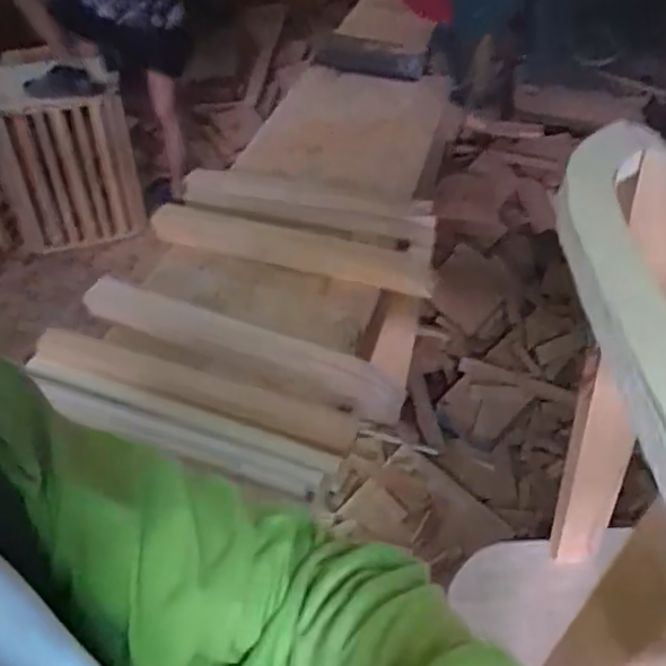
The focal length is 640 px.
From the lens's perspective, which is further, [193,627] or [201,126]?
[201,126]

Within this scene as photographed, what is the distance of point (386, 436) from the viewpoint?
1.729m

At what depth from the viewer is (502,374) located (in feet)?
5.675

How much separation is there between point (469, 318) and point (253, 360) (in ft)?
3.841

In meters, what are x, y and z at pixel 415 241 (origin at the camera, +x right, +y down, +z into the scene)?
(0.159, -0.176, 1.230)

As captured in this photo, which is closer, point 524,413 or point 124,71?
point 524,413

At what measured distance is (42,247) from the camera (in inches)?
89.87

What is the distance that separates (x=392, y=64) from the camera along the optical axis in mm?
1889

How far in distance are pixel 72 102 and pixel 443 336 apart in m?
1.435

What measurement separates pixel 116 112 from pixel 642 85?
1926 millimetres

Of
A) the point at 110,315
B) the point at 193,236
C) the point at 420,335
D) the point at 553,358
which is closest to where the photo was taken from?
the point at 110,315

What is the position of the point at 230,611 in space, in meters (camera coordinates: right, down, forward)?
(-0.044, 0.120, 0.277)

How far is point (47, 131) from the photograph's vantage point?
2.148 m

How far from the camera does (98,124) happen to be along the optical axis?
7.262ft

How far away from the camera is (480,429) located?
1.709 meters

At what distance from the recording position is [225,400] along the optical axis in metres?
0.877

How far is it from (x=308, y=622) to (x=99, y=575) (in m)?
0.089

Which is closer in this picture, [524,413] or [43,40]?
[524,413]

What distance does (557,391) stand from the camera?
1675 mm

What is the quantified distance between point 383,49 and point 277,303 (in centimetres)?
118.6

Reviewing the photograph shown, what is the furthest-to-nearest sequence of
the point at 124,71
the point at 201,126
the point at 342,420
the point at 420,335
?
the point at 201,126 → the point at 124,71 → the point at 420,335 → the point at 342,420

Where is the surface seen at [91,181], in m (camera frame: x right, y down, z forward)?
(-0.874, -0.550, 2.324)

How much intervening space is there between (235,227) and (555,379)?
0.978 meters
